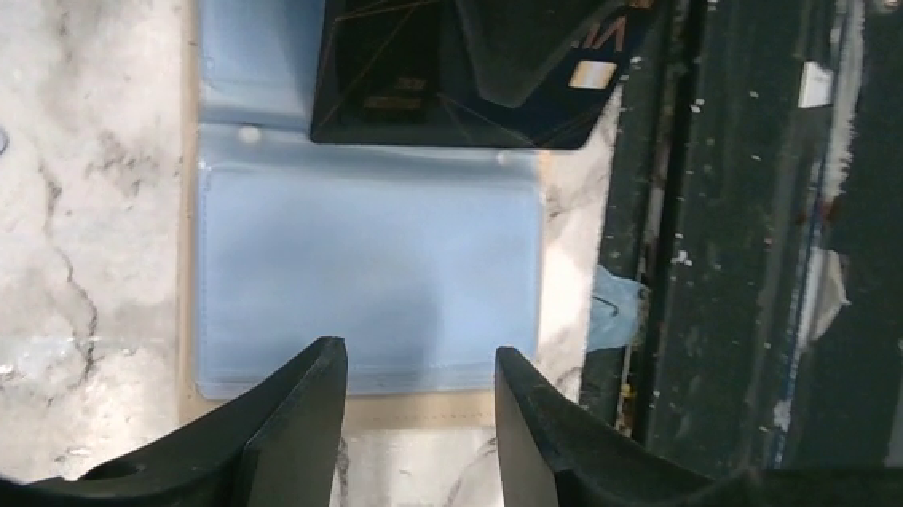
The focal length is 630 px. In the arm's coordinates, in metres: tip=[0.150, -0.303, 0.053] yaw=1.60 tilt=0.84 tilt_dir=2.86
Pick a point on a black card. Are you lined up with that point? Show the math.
Black card: at (396, 85)
Where the gripper would land if it went straight down: (388, 344)
Offset right in the picture: about 0.000 m
Offset up in the picture: about 0.068 m
Picture right, in the arm's axes = (cos(yaw), sin(yaw)) = (cos(1.60), sin(1.60)) = (-0.029, 1.000)
Picture up, in the arm's axes = (-sin(yaw), cos(yaw)) = (-1.000, -0.029)
Move = offset right * picture right + offset up * picture up = 0.000 * (-0.029, 1.000) + 0.068 * (-1.000, -0.029) = (-0.068, -0.002) m
New position = tip + move = (0.150, -0.303) + (-0.068, -0.002) = (0.082, -0.305) m
Length of the move = sqrt((-0.068)^2 + (-0.002)^2) = 0.068 m
Lined up (within 0.02 m)? 0.068 >= 0.02, so no
